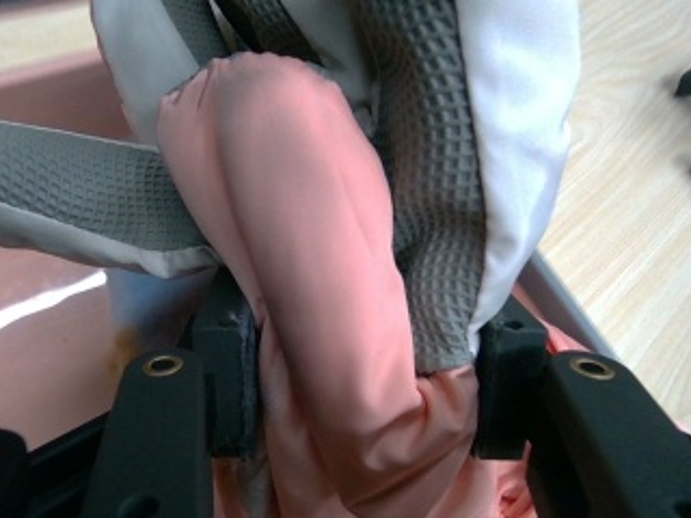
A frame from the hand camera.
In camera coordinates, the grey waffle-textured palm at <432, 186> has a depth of 7.0cm.
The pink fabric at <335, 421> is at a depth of 7.3cm.
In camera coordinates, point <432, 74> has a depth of 6.4cm.
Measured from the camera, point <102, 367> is 16.9cm away.
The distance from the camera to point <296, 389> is 7.7cm.
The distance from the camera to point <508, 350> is 7.7cm.
